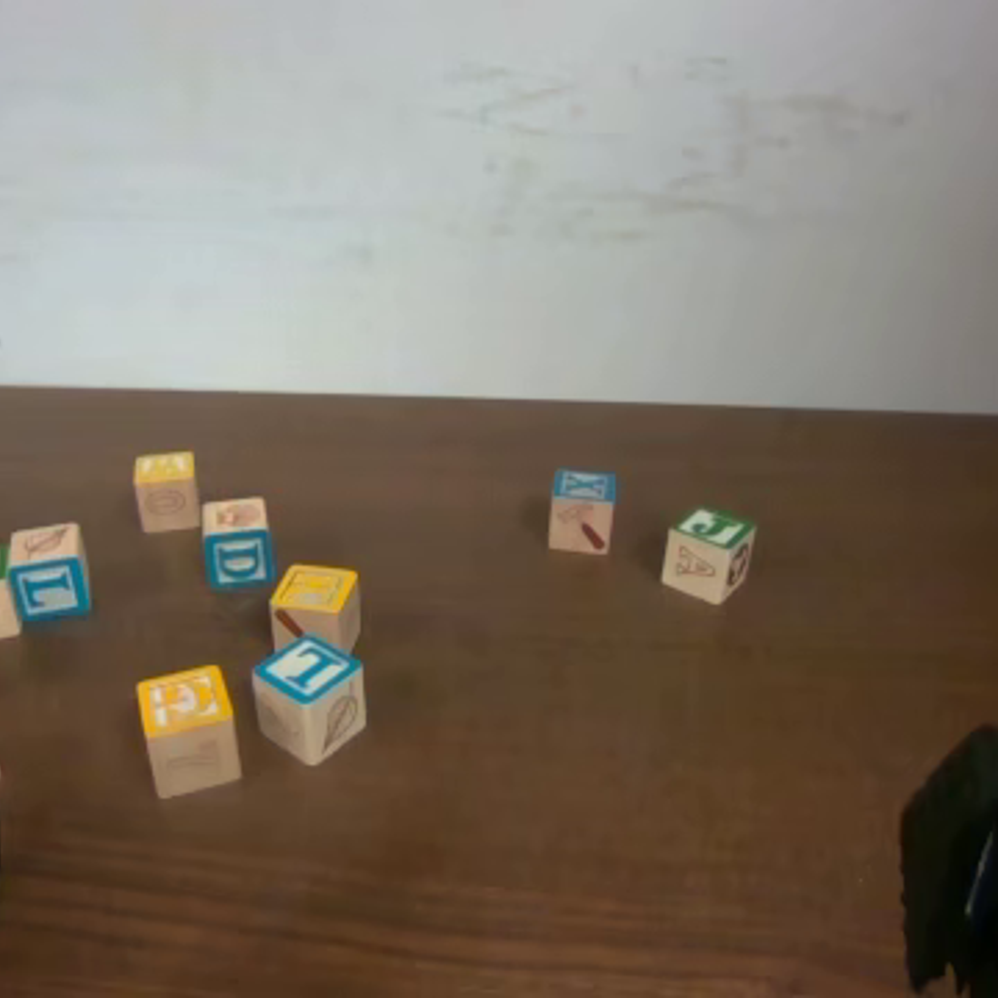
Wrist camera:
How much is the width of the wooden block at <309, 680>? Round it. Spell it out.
Five centimetres.
